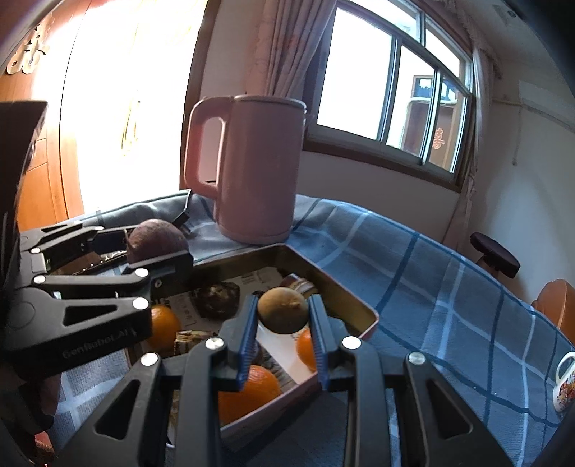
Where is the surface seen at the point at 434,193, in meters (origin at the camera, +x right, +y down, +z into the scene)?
(1.342, -0.454, 1.536)

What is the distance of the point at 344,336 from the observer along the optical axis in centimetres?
8.2

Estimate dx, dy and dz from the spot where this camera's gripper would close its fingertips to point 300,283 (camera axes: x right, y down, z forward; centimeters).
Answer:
(1.9, 0.3, 9.6)

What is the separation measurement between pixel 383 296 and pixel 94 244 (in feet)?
1.08

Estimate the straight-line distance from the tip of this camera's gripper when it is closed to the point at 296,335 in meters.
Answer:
0.09

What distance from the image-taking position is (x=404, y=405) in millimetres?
50

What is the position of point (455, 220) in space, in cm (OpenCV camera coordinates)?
(182.4, -26.2, 175.0)

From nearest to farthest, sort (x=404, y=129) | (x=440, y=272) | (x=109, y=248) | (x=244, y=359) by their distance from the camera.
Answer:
(x=244, y=359), (x=109, y=248), (x=440, y=272), (x=404, y=129)

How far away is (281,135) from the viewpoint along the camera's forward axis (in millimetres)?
285

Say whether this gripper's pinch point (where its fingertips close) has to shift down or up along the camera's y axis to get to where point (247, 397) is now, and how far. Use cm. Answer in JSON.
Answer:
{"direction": "down", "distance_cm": 5.5}

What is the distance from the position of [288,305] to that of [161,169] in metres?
1.15

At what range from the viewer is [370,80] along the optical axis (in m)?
1.00

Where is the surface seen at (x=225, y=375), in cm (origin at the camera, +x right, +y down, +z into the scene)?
(-1.9, 4.5, 6.5)

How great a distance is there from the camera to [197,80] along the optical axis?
2.353 feet

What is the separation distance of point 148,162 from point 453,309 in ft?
4.44

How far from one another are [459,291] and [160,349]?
40.2cm

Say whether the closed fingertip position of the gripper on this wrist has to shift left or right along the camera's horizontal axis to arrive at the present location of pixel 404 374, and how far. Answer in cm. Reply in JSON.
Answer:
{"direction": "right", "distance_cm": 4.3}

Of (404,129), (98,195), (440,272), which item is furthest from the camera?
(404,129)

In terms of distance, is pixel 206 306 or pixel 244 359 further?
pixel 206 306

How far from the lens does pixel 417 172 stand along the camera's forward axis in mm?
1356

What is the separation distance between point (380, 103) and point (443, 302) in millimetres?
1393

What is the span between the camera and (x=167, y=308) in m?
0.17

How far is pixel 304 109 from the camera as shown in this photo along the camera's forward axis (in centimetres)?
28.5

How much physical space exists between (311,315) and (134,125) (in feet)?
5.29

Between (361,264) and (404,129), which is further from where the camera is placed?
(404,129)

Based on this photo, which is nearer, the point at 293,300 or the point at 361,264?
the point at 293,300

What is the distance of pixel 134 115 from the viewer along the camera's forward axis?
1028 millimetres
